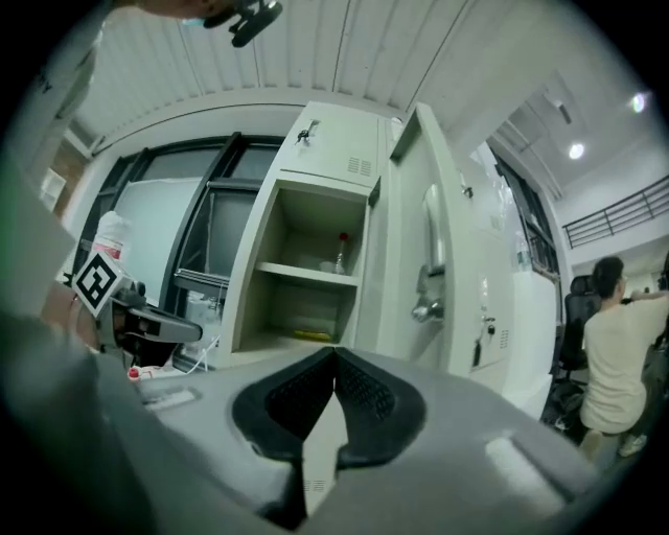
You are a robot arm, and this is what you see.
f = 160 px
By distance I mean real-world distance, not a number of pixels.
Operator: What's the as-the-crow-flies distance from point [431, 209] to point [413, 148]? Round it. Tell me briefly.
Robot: The straight-line distance between point [431, 209] and point [413, 148] is 0.15 m.
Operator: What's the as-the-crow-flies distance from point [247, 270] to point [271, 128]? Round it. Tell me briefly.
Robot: The straight-line distance between point [247, 270] and point [271, 128] is 1.72 m.
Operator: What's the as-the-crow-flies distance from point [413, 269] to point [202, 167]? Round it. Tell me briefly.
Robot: The straight-line distance between point [413, 269] and point [202, 167] is 2.12 m.
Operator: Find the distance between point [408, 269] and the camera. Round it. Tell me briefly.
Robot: The range from the camera to point [408, 269] is 0.18 m.
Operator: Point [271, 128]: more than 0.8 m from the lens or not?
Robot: yes
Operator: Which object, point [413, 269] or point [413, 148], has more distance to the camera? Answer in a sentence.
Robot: Comparing how far point [413, 269] and point [413, 148] are from the camera, the farther is point [413, 148].
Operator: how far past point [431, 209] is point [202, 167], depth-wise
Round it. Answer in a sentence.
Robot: The additional distance from the camera to point [202, 167], beyond point [431, 209], is 1.09 m.
